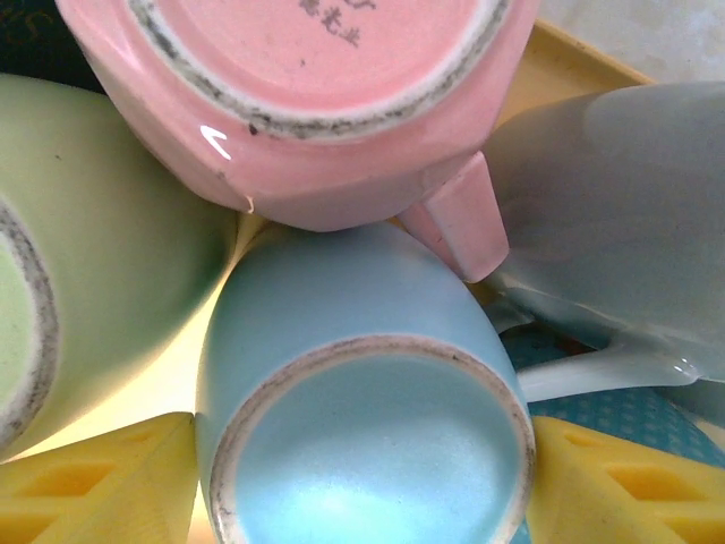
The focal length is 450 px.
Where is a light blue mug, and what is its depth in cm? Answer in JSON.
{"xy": [363, 453], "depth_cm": 7.3}
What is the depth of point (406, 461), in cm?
7.4
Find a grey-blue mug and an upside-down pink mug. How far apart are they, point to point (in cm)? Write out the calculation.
Grey-blue mug: at (622, 228), depth ≈ 9.6 cm
Upside-down pink mug: at (317, 92), depth ≈ 5.3 cm
Offset across the image ≈ 6.4 cm
Depth offset = 9.6 − 5.3 = 4.3 cm
Straight-line distance = √(offset across the image² + depth offset²) = √(6.4² + 4.3²) = 7.7 cm
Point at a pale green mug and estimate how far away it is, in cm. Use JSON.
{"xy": [102, 283], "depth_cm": 7.1}
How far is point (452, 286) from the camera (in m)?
0.089
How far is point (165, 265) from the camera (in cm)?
8.7
